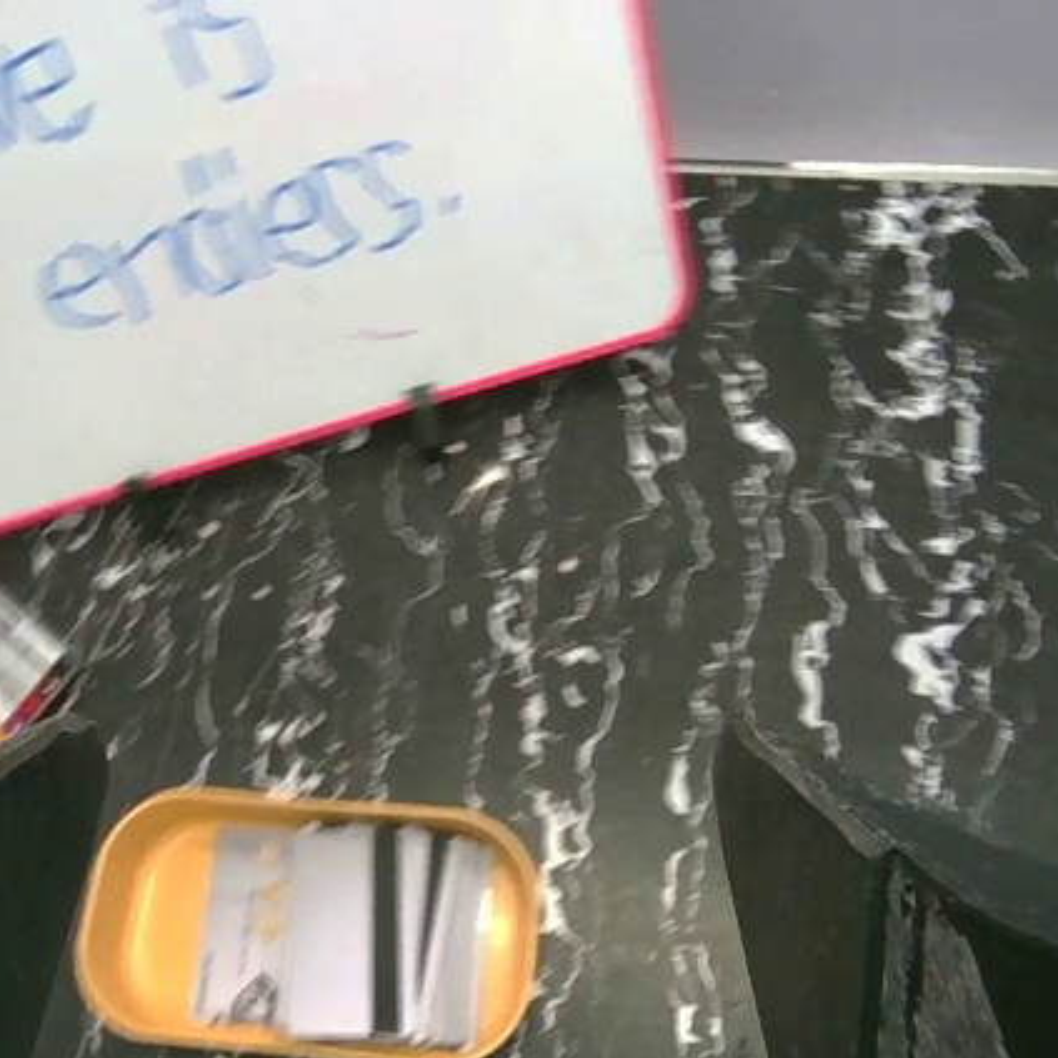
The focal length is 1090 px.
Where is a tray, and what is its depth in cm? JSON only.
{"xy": [143, 906], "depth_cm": 48.3}
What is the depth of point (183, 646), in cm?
54.4
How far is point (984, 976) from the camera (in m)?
0.075
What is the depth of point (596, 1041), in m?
0.454
